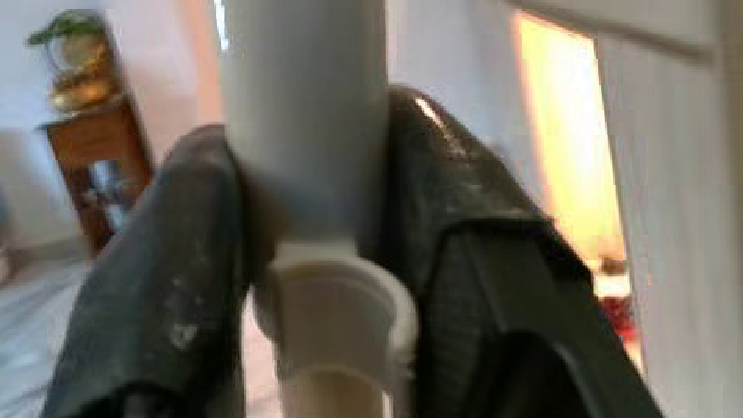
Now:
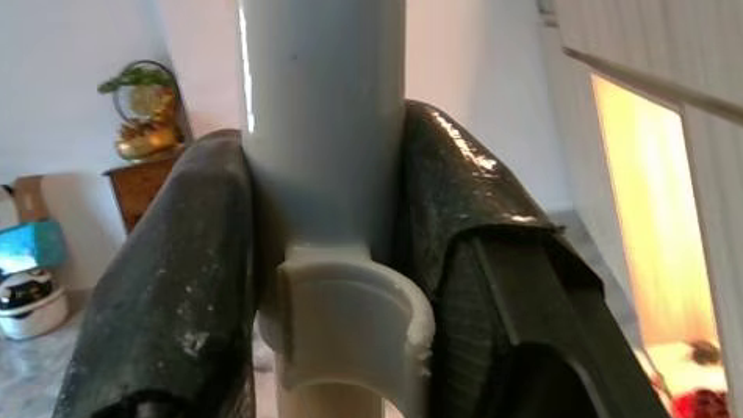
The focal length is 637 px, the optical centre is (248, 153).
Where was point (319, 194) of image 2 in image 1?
moved
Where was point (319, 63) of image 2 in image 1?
moved
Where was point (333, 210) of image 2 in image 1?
moved
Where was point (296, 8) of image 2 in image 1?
moved
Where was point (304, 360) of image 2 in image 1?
on the gripper
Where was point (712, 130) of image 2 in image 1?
[620, 56]
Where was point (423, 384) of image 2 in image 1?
on the gripper
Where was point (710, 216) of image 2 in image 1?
[618, 137]
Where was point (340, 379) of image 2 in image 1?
on the gripper
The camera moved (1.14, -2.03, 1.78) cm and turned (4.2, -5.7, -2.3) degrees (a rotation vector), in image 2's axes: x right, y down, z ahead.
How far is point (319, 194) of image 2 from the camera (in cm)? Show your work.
Same point in image 1: it moved, so can't triangulate
Estimated depth ≈ 7.8 cm
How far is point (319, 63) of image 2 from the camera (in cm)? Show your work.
Same point in image 1: it moved, so can't triangulate
Estimated depth ≈ 7.4 cm
